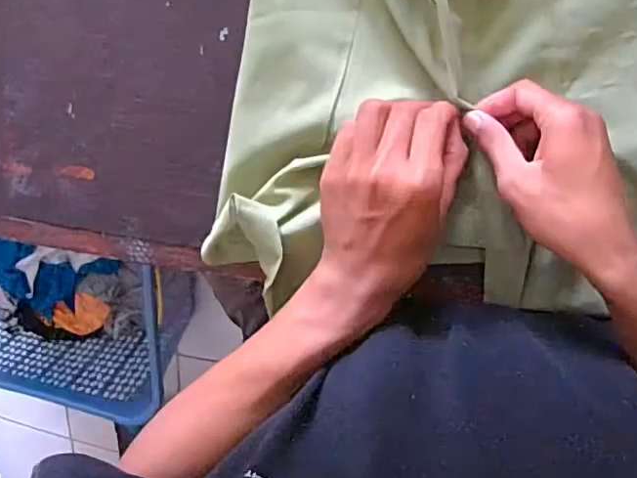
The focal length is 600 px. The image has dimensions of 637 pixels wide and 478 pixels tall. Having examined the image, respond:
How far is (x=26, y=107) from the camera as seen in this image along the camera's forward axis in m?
0.463

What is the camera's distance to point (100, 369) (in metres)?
1.024

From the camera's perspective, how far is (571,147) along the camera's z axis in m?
0.335

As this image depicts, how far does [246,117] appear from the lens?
16.67 inches

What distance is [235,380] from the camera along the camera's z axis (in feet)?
1.354

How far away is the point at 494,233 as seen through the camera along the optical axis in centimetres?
42.4

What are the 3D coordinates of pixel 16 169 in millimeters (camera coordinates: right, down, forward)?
(-268, -54, 482)

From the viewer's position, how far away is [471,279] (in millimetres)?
464

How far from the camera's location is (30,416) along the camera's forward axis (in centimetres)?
135.7

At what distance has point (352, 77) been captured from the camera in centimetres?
40.9

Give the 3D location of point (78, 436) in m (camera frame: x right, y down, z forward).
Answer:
(-0.587, 0.491, 1.332)
